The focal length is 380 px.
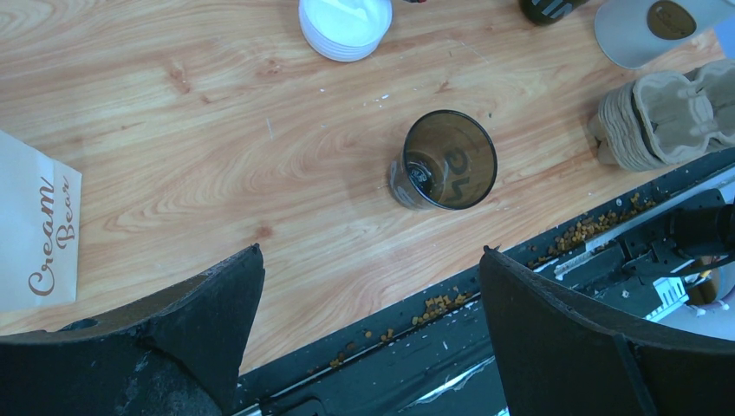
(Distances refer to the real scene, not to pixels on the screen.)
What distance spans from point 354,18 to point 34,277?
351 millimetres

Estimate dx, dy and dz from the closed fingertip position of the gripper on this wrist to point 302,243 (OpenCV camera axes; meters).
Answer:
(-0.070, 0.014, 0.220)

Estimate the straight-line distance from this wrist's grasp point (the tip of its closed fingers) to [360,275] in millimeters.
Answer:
236

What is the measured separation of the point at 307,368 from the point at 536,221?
1.011 ft

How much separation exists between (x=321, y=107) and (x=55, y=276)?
27.0cm

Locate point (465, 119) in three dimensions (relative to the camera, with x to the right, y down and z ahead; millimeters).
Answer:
(81, -82, 332)

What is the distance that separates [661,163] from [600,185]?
0.078 meters

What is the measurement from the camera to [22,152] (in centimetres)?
24.6

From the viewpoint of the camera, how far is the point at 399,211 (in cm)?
40.2

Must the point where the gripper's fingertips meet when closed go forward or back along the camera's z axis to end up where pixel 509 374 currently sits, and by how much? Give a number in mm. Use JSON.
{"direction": "back", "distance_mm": 33}

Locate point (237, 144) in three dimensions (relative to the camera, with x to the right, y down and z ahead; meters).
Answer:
(-0.134, -0.066, 0.367)

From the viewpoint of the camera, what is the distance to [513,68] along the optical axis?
1.550 feet

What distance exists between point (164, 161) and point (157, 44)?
11.7 centimetres

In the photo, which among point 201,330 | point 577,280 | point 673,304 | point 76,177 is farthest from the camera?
point 673,304

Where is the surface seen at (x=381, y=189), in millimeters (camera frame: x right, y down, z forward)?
(8, -24, 401)

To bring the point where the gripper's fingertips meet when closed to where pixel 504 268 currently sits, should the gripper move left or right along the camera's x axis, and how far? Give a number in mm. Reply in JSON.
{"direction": "right", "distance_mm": 44}

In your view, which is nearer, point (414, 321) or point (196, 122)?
point (196, 122)

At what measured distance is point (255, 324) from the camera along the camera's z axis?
0.347 meters

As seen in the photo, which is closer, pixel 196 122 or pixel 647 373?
pixel 647 373

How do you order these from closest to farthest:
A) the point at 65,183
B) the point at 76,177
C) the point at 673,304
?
the point at 65,183
the point at 76,177
the point at 673,304

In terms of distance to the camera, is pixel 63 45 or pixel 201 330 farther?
pixel 63 45

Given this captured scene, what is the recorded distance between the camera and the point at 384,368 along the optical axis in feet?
1.225

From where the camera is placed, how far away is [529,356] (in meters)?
0.102

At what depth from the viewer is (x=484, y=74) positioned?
1.506 feet

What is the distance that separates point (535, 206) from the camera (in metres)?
0.450

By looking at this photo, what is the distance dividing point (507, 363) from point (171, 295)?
100 mm

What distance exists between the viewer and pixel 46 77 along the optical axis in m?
0.330
